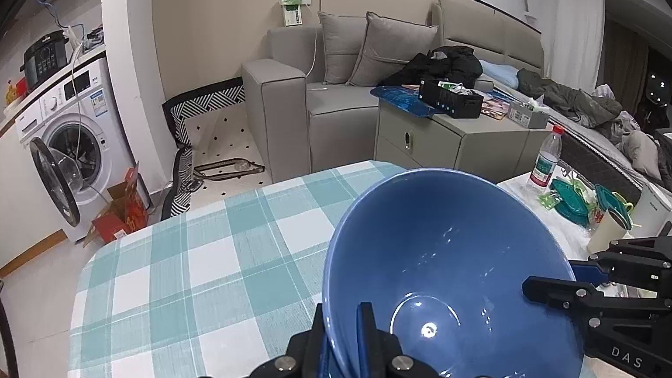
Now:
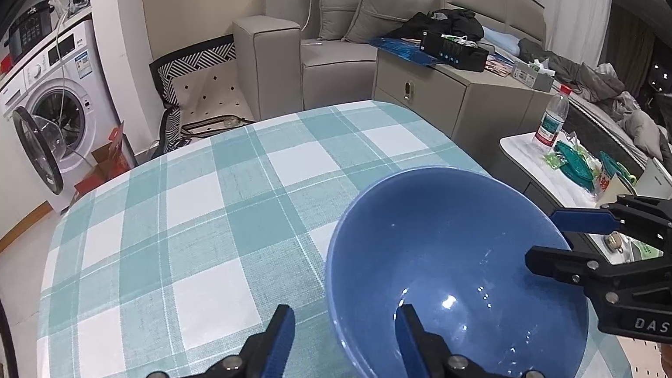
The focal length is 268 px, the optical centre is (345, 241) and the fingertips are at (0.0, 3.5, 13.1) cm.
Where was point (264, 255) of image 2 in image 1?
[275, 316]
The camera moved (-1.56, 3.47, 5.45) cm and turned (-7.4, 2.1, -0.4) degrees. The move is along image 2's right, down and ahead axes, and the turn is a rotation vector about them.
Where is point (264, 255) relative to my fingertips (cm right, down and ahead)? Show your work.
Match in image 1: (275, 316)
Lens distortion: too large to triangulate
Depth ≈ 25.0 cm
Right of the camera ≈ -7.8 cm
Down from the camera ≈ 1.4 cm
From the fingertips = (right, down, depth) - fingertips = (-7.8, 1.4, 25.0) - (0.0, 3.5, 13.1) = (-7.8, -2.1, 11.9) cm
Would closing now pinch that exact spot? no
